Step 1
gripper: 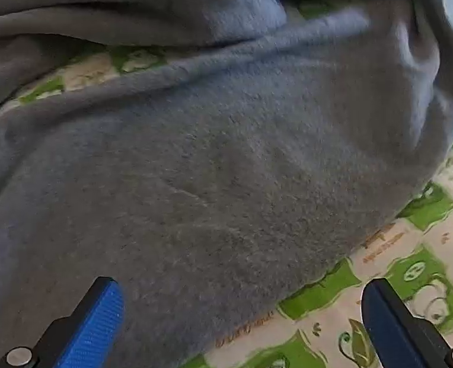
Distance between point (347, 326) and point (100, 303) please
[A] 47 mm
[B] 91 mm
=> [B] 91 mm
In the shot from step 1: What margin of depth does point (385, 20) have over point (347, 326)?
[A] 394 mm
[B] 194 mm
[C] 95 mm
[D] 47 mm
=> [C] 95 mm
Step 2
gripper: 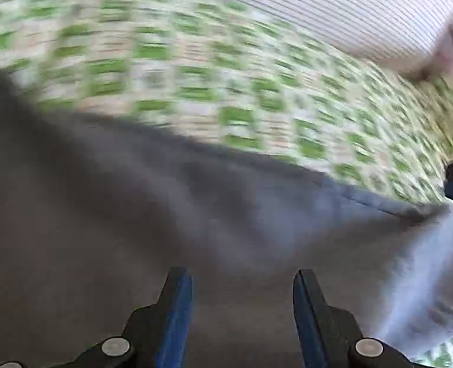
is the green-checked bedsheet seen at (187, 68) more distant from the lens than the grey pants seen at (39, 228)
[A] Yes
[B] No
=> [A] Yes
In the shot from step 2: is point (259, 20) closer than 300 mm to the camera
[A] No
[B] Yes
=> [A] No
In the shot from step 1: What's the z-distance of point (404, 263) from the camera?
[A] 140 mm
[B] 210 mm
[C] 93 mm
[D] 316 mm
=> [A] 140 mm
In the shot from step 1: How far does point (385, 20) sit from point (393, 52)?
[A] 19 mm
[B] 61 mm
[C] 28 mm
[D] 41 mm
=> [D] 41 mm
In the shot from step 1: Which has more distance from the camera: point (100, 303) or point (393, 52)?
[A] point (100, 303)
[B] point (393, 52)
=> [B] point (393, 52)
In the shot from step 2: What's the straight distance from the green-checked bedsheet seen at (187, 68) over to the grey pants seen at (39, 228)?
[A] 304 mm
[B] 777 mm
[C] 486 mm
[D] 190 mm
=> [D] 190 mm
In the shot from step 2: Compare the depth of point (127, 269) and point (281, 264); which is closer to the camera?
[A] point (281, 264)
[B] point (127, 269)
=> [B] point (127, 269)
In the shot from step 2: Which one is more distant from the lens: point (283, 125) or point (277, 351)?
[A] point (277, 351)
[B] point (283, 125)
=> [B] point (283, 125)
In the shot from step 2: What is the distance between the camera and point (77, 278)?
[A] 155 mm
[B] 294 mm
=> [A] 155 mm
